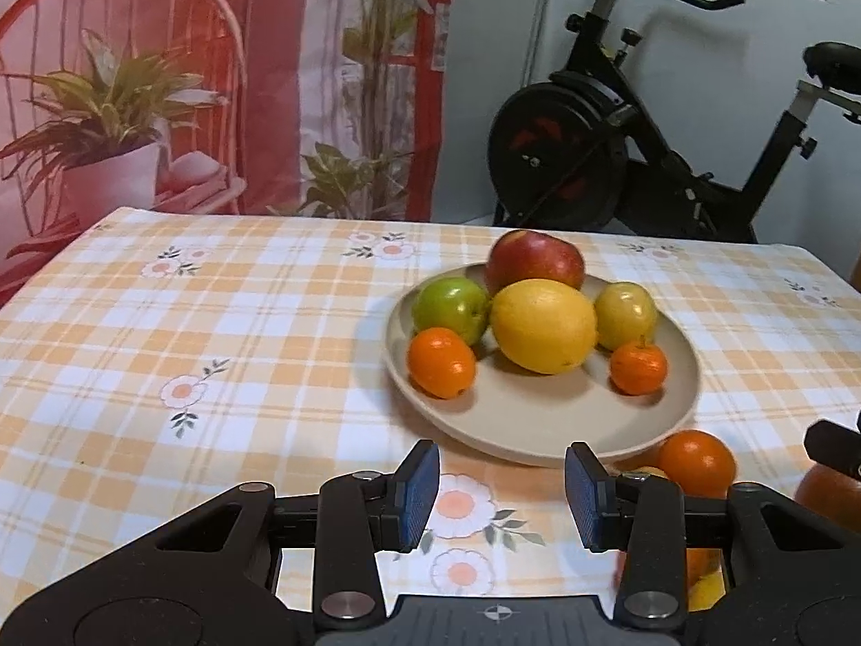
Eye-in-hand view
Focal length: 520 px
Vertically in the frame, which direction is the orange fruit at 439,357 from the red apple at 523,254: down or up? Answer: Down.
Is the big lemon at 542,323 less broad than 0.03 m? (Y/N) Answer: N.
